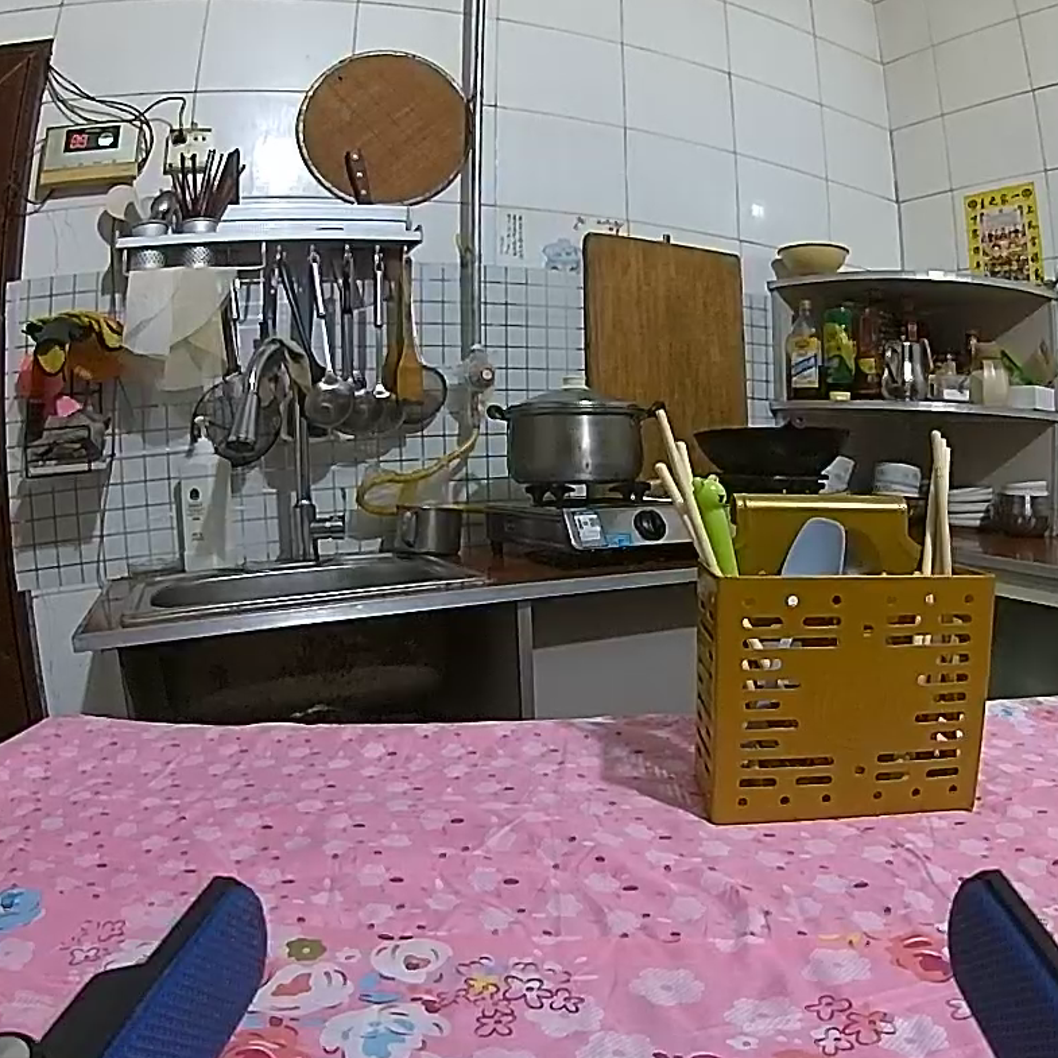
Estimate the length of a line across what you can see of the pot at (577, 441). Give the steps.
Real size: about 17.9 cm
Opposite edges: (570, 384), (573, 484)
Apparent size = sqrt((573 - 570)^2 + (484 - 384)^2) = 100 px
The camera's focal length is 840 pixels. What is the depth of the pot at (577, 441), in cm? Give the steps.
Depth = focal length * real size / apparent size = 840 * 17.9 / 100 = 150.4 cm
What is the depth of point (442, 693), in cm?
125.2
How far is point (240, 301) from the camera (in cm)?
136.5
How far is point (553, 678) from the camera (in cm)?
126.5
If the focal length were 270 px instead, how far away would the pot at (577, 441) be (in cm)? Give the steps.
Depth = focal length * real size / apparent size = 270 * 17.9 / 100 = 48.3 cm
